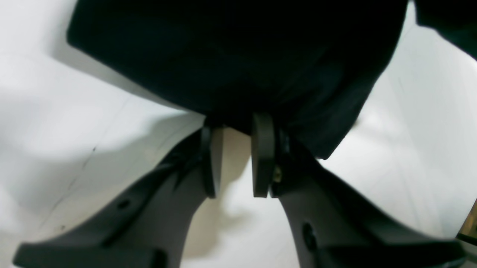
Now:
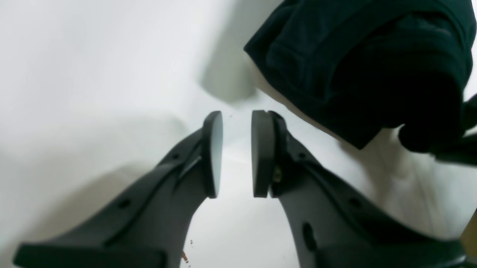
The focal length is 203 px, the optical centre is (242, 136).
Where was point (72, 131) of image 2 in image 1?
out of view
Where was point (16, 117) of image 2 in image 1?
out of view
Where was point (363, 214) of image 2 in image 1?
on the gripper
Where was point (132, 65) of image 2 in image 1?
out of view
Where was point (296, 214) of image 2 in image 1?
on the gripper
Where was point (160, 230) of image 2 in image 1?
on the gripper
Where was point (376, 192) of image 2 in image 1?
hidden
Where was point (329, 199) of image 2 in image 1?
on the gripper
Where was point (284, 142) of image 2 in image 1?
on the gripper
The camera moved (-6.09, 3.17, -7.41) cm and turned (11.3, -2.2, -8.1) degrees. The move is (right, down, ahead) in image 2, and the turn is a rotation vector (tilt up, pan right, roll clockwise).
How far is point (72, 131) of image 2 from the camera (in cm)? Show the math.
In image 1: out of view, so can't triangulate
Estimated depth ≈ 15.3 cm
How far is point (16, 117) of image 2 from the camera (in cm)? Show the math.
In image 1: out of view, so can't triangulate
Estimated depth ≈ 14.7 cm
